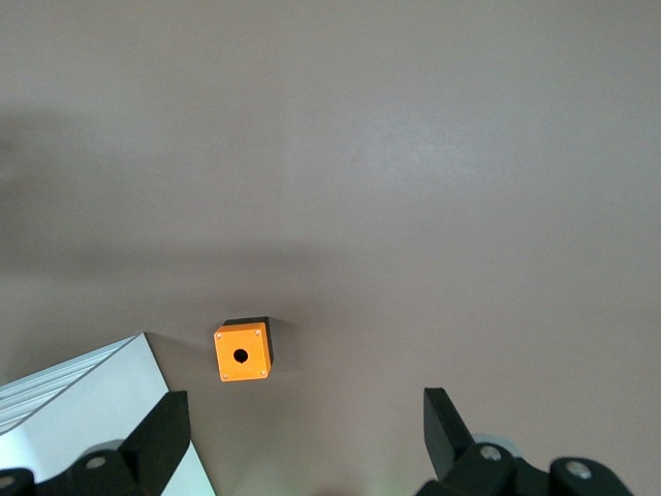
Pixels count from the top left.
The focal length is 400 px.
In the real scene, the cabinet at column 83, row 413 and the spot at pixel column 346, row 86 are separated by 21.8 inches, point to point.
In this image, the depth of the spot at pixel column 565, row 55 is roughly 22.8 inches.
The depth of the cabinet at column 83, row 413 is 18.5 inches.
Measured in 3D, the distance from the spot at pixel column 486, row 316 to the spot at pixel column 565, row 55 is 16.0 inches.
